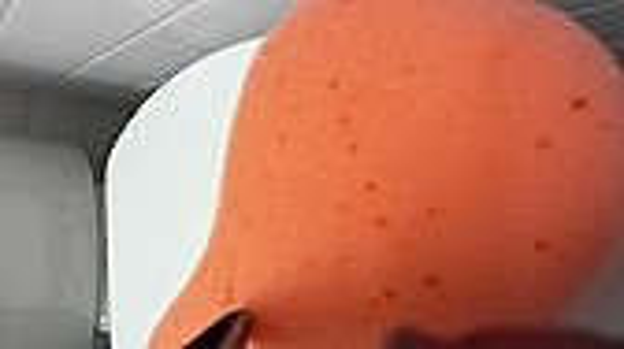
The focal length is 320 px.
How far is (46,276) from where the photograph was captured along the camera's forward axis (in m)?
0.337

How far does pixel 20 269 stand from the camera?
32.5cm

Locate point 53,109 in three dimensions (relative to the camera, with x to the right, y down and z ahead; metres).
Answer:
(-0.419, -0.114, 0.541)

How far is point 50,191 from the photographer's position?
13.76 inches

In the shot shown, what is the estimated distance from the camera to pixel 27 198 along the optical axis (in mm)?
336

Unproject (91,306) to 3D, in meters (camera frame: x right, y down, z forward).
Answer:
(-0.235, 0.143, 0.358)

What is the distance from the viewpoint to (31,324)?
1.066 ft

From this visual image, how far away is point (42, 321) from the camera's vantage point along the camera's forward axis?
330 mm

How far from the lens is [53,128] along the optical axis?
54.0cm

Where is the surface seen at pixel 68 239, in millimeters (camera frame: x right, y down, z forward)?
(-257, 68, 353)

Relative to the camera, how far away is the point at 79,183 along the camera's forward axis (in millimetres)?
367

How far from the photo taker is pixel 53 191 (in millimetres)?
351
